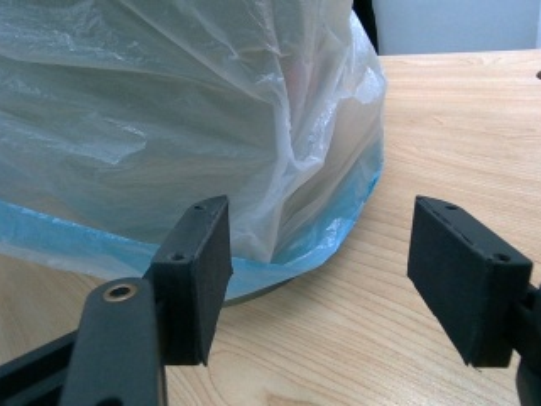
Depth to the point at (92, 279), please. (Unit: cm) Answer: 27.8
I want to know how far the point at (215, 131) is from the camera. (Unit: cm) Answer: 14.5
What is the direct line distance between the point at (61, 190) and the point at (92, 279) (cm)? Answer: 14.9
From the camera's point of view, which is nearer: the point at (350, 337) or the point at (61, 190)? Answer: point at (61, 190)
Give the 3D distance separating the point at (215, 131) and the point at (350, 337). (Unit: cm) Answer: 11.9
